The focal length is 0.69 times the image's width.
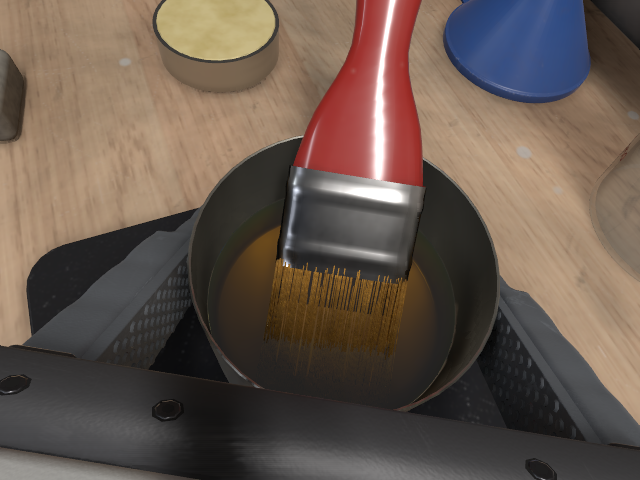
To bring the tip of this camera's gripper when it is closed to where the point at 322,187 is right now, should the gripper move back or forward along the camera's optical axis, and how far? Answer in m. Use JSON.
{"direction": "back", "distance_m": 0.047}

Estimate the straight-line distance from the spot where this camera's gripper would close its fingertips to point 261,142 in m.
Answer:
0.116

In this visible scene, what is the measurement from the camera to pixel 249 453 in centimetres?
6.4

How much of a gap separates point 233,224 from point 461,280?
97 mm

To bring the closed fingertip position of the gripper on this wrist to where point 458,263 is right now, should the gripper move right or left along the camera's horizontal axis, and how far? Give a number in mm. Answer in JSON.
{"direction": "right", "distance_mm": 48}

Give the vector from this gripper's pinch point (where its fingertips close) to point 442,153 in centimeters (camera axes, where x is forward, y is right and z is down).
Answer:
(9.2, 7.3, -6.1)

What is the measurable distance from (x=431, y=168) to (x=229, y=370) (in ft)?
0.339

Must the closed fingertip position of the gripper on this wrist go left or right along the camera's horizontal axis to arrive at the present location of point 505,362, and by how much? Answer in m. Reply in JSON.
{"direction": "right", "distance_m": 0.048}

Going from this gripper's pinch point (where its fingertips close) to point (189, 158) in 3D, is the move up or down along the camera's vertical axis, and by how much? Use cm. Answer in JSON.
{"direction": "up", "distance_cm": 5.4}

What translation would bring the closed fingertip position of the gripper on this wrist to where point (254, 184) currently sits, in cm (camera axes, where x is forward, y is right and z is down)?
(-2.7, -3.5, -2.5)

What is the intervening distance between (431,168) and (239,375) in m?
0.103

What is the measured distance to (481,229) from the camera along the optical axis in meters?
0.162

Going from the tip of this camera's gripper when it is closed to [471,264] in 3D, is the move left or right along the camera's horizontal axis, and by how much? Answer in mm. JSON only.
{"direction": "right", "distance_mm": 49}

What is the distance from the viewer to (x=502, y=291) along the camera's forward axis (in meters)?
0.158

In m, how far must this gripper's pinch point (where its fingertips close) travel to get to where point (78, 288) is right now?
0.127

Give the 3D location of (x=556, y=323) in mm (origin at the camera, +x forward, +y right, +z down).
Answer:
(249, 131, 46)

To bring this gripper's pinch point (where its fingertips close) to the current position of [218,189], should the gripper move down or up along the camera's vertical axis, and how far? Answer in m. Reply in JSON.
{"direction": "up", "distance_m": 0.021}

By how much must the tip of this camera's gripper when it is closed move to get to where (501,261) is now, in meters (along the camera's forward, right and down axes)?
(0.057, 0.098, 0.010)

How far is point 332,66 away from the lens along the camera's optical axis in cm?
33.0

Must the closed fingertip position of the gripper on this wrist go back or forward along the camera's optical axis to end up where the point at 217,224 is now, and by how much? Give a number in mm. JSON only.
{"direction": "back", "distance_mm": 35}
